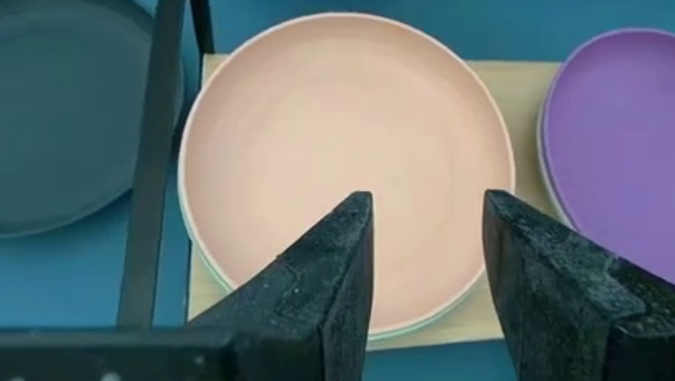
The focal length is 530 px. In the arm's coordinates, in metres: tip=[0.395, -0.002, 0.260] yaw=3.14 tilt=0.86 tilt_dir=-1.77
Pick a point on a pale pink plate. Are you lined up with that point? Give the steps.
Pale pink plate: pixel (343, 107)
Where the gripper would land if lowered vertically: (319, 340)
Offset right in the image ≈ 0.003 m
Offset up in the image ≈ 0.138 m
Image right, in the arm's axes = (cos(yaw), sin(yaw)) = (cos(3.14), sin(3.14)) = (-1.000, 0.002)
Image up, in the arm's axes = (-sin(yaw), cos(yaw)) = (-0.002, -1.000)
Move = offset right * image right + offset up * image up = 0.003 * (-1.000, 0.002) + 0.138 * (-0.002, -1.000) = (-0.003, -0.138) m
New position = tip + move = (0.395, -0.002) + (-0.003, -0.138) = (0.392, -0.140) m
Distance to move = sqrt((-0.003)^2 + (-0.138)^2) = 0.138 m
Lined up (within 0.02 m)? 0.138 >= 0.02, so no
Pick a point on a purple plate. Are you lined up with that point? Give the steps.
Purple plate: pixel (674, 174)
Where the gripper would land if lowered vertically: (319, 340)
Offset right in the image ≈ 0.245 m
Offset up in the image ≈ 0.109 m
Image right, in the arm's axes = (cos(yaw), sin(yaw)) = (cos(3.14), sin(3.14)) = (-1.000, 0.002)
Image up, in the arm's axes = (-sin(yaw), cos(yaw)) = (-0.002, -1.000)
Move = offset right * image right + offset up * image up = 0.245 * (-1.000, 0.002) + 0.109 * (-0.002, -1.000) = (-0.245, -0.109) m
New position = tip + move = (0.395, -0.002) + (-0.245, -0.109) = (0.150, -0.111) m
Distance to move = sqrt((-0.245)^2 + (-0.109)^2) = 0.268 m
Lined up (within 0.02 m)? 0.268 >= 0.02, so no
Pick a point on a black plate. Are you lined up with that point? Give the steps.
Black plate: pixel (5, 77)
Where the gripper would land if lowered vertically: (319, 340)
Offset right in the image ≈ -0.232 m
Offset up in the image ≈ 0.167 m
Image right, in the arm's axes = (cos(yaw), sin(yaw)) = (cos(3.14), sin(3.14)) = (-1.000, 0.002)
Image up, in the arm's axes = (-sin(yaw), cos(yaw)) = (-0.002, -1.000)
Move = offset right * image right + offset up * image up = -0.232 * (-1.000, 0.002) + 0.167 * (-0.002, -1.000) = (0.232, -0.167) m
New position = tip + move = (0.395, -0.002) + (0.232, -0.167) = (0.627, -0.169) m
Distance to move = sqrt(0.232^2 + (-0.167)^2) = 0.286 m
Lined up (within 0.02 m)? 0.286 >= 0.02, so no
